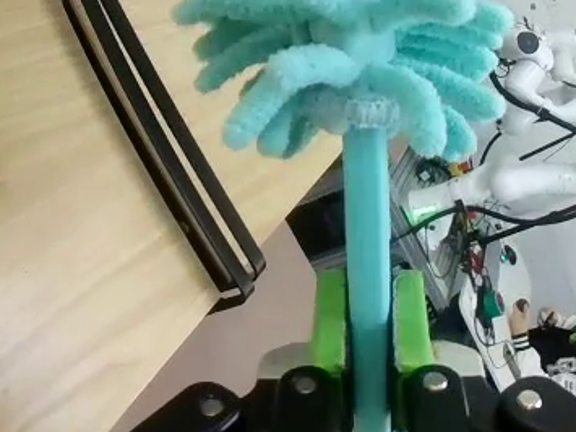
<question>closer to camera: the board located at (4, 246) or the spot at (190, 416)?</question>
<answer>The spot at (190, 416) is nearer the lens.</answer>
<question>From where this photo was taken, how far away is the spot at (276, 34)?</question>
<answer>The depth is 10.9cm.</answer>
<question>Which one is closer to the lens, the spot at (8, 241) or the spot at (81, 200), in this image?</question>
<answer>I'd say the spot at (8, 241).</answer>
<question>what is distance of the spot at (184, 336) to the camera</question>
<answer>I'd estimate 25.7cm.</answer>
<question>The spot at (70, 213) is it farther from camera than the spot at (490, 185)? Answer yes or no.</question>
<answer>no</answer>
